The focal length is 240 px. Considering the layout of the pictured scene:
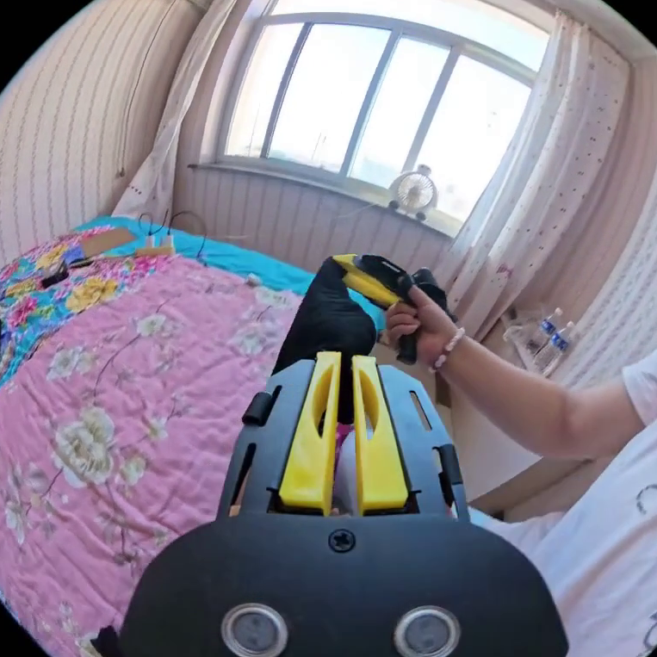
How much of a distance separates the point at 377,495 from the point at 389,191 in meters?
1.759

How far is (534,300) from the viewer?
4.337 ft

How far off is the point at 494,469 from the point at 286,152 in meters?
2.539

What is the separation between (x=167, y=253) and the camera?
106.9 cm

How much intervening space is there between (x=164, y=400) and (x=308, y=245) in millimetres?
1496

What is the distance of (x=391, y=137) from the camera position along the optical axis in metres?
1.376

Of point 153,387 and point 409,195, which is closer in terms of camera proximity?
point 153,387

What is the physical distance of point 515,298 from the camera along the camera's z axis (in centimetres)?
136.0

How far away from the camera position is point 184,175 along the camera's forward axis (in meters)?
1.703

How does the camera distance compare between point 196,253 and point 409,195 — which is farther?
point 409,195

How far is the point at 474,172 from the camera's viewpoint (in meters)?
1.276

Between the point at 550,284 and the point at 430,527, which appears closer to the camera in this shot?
the point at 430,527

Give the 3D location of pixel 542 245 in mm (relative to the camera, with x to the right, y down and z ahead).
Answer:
(1347, -575, 1133)

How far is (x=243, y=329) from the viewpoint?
787mm

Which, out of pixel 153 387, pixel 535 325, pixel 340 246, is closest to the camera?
pixel 153 387

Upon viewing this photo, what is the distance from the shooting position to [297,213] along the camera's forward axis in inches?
65.30

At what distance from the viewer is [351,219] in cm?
158.3

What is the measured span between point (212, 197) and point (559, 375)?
103.58 inches

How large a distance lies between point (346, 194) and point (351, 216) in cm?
15.8

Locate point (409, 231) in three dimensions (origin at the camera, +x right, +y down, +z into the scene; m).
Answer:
(0.534, -0.668, 1.520)

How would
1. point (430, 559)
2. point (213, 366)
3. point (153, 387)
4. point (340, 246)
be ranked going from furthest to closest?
1. point (340, 246)
2. point (213, 366)
3. point (153, 387)
4. point (430, 559)

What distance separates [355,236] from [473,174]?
950 mm

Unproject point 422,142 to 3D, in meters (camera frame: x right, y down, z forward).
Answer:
(0.593, -1.275, 1.296)
